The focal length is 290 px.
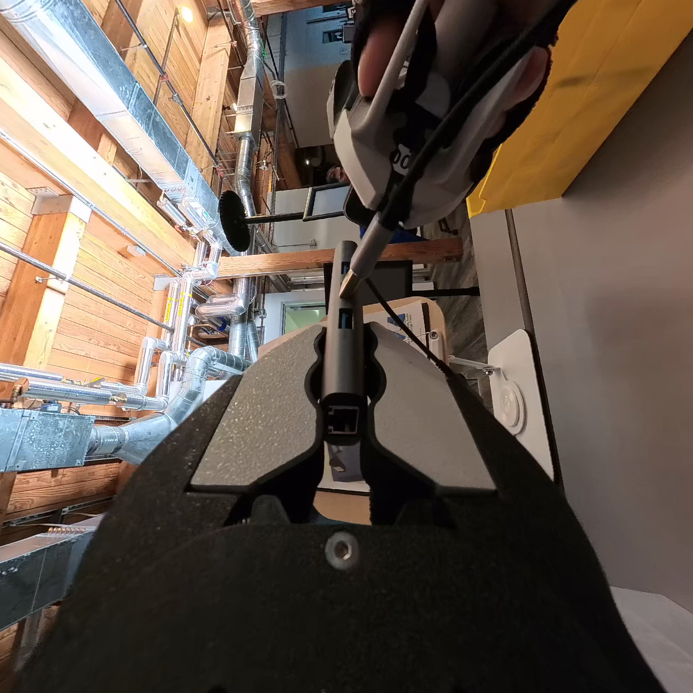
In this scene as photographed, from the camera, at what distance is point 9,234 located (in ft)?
6.69

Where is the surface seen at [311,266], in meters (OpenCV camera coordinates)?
(-0.391, -0.889, 3.234)

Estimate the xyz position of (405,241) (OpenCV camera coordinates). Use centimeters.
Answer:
(66.9, -118.8, 329.6)

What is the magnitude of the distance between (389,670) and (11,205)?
3.28m

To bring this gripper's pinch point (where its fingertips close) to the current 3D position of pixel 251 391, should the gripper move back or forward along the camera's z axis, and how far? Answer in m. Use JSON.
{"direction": "back", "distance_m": 0.056}

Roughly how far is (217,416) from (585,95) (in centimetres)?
35.3

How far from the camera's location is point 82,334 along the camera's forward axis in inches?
98.67

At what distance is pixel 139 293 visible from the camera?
314.8 centimetres

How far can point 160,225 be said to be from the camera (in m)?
2.70

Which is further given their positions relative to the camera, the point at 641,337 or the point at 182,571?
the point at 641,337

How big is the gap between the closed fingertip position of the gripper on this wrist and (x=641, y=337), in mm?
270

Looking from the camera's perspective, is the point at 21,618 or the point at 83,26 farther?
the point at 83,26

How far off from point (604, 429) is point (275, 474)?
1.169ft

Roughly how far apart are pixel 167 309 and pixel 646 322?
356.2 centimetres

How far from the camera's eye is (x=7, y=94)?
1.58 m

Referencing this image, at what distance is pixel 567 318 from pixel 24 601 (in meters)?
2.53

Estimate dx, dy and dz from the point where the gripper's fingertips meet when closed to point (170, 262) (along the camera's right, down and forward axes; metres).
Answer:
(-1.863, -0.875, 2.930)

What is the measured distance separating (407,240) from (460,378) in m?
3.49

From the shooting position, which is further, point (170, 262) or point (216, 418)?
point (170, 262)

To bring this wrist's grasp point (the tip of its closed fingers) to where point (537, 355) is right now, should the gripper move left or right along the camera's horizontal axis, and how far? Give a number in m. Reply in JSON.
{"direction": "right", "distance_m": 0.271}

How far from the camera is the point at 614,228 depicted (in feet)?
0.89

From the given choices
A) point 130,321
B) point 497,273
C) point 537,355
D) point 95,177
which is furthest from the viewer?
point 130,321

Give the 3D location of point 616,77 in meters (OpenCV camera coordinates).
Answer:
(0.207, -0.207, 0.223)

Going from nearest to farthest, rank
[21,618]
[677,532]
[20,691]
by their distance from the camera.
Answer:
1. [20,691]
2. [677,532]
3. [21,618]

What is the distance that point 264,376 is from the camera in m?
0.09

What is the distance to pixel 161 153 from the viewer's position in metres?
2.36

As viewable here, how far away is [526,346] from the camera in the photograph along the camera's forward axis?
0.43 meters
